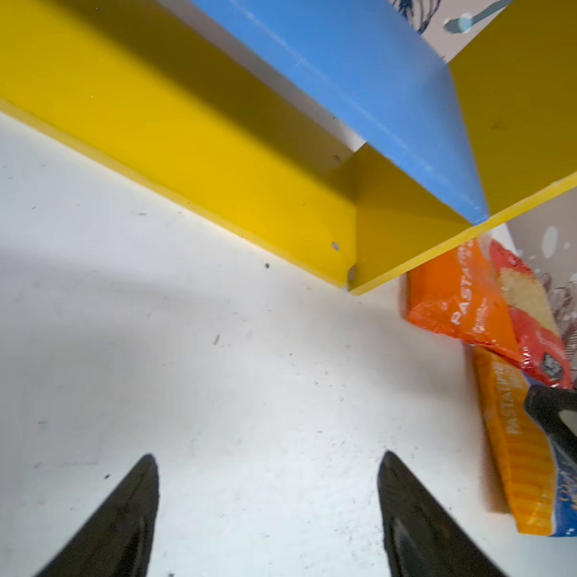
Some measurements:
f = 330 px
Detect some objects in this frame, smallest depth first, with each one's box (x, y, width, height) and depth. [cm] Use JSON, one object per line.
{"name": "orange pasta bag", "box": [473, 348, 85, 188], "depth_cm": 34.2}
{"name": "orange pasta bag", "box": [406, 239, 117, 125], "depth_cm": 39.5}
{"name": "red food bag", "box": [490, 240, 82, 149], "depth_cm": 45.2}

